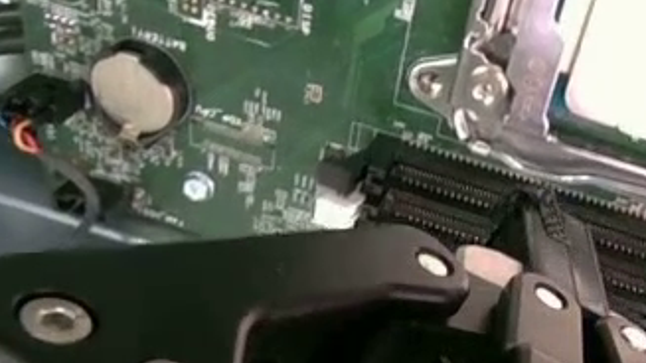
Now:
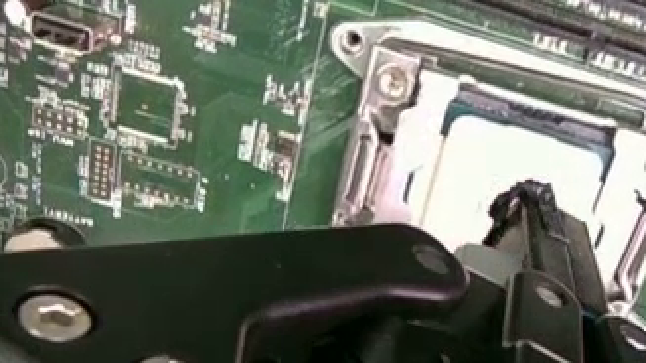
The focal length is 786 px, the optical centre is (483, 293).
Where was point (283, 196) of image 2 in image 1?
[404, 14]
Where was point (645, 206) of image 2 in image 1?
out of view
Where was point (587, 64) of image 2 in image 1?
out of view
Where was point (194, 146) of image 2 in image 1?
out of view
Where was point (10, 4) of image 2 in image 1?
out of view
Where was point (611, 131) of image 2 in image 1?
out of view
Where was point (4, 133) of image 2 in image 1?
out of view
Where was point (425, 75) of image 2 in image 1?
out of view
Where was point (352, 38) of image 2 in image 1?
out of view
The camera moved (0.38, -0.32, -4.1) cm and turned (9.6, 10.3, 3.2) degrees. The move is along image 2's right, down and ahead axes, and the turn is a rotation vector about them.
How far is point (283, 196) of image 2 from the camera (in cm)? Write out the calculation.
In image 1: (404, 14)
Lens distortion: small
With the camera's turn undone = (404, 14) rotated by (-9.6, -10.3, -3.2) degrees = (252, 157)
Disparity in y = 157 - 196 = -39 px
Pixels from centre = 157 - 293 = -136 px
Depth = (focal length · move down - pixels from centre · move ahead) / disparity = (786 · (-0.32) - (-136) · (-4.1)) / (-39) = (-251.52 - 557.6) / (-39) = -809.12 / (-39) = 20.7 cm
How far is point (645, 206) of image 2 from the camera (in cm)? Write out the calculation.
In image 1: out of view, so can't triangulate
Depth ≈ 20.1 cm
